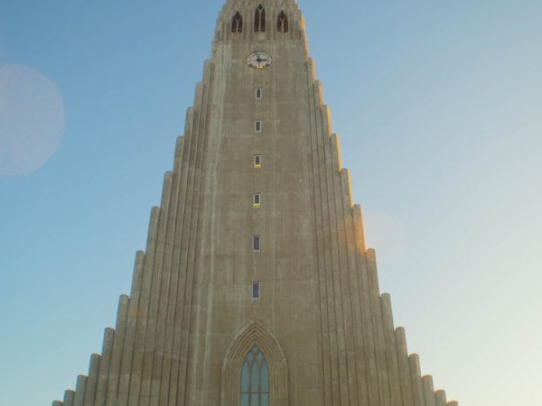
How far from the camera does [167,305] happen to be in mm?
31268

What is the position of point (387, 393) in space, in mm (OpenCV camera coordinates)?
(5725, 9351, 28221)

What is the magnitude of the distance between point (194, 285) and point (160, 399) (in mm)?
6714

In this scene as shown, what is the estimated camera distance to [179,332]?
30.8 m

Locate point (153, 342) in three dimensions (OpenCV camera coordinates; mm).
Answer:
(-6103, 7225, 29716)

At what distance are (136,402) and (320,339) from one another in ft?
32.7

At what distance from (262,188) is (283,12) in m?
18.0

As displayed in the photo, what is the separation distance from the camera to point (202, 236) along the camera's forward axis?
34.8 metres

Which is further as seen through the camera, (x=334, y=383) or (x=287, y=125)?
(x=287, y=125)

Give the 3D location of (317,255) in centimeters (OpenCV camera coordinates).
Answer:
(272, 309, 3369)

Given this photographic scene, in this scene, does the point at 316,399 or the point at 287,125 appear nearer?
the point at 316,399

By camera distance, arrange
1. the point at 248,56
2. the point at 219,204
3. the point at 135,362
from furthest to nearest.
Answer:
the point at 248,56 → the point at 219,204 → the point at 135,362

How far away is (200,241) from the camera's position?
34580mm

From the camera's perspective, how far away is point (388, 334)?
97.5 ft

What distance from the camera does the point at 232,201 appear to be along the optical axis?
36257mm

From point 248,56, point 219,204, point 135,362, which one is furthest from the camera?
point 248,56

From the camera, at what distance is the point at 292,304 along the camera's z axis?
32.3 metres

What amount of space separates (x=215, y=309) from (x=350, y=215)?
31.7 feet

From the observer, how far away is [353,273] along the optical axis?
32.0 m

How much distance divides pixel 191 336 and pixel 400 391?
36.9ft

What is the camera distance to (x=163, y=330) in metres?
30.5

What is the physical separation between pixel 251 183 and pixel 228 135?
439cm

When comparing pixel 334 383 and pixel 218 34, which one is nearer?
pixel 334 383
